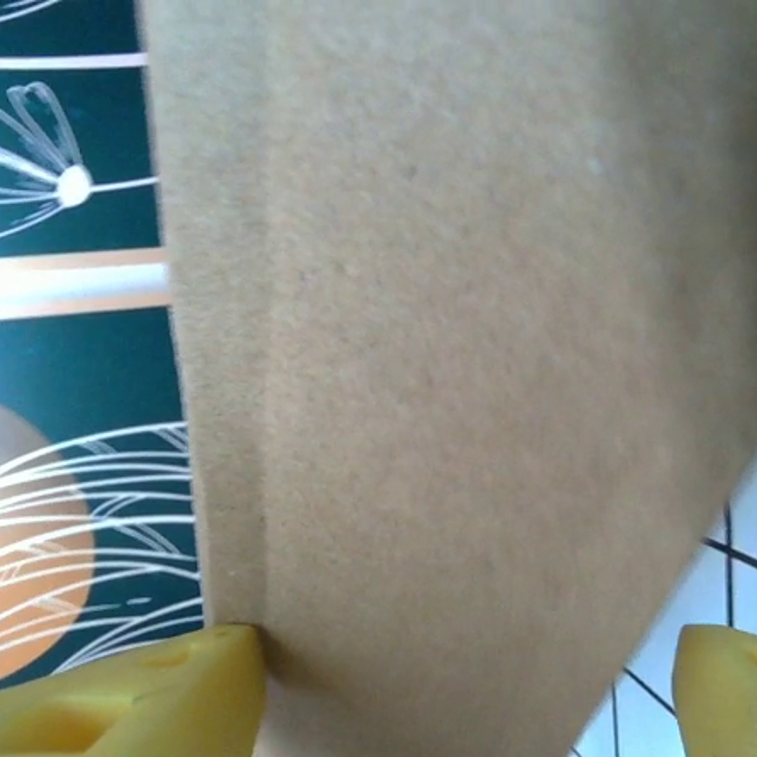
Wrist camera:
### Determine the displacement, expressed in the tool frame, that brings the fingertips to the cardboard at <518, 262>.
Right 0.6 cm, up 5.2 cm and forward 1.3 cm

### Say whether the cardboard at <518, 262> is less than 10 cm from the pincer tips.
Yes

